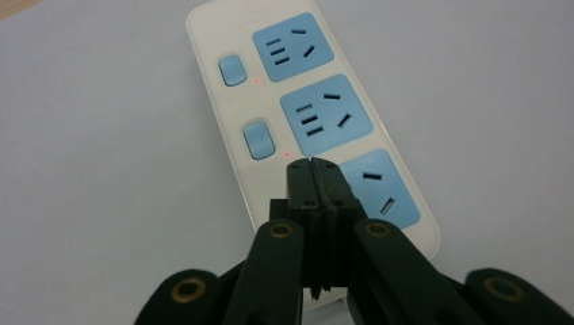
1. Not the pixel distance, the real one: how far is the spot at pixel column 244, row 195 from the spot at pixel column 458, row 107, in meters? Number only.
0.13
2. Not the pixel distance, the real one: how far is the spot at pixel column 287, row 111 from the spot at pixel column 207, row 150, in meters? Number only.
0.06
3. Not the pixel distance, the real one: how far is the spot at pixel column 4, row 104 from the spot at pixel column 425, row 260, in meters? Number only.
0.26
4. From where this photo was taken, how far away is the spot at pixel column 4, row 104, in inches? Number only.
8
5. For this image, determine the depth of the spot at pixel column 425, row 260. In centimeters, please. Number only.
6
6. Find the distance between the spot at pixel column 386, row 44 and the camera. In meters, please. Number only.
0.18
